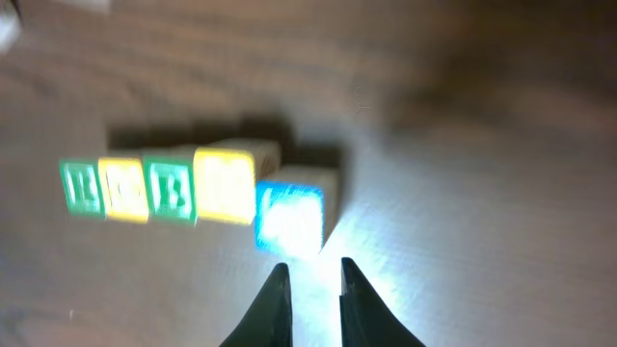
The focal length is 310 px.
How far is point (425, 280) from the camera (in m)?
0.15
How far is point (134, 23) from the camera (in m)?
0.17
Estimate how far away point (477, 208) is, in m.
0.14
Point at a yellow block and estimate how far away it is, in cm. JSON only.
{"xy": [224, 167], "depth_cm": 13.8}
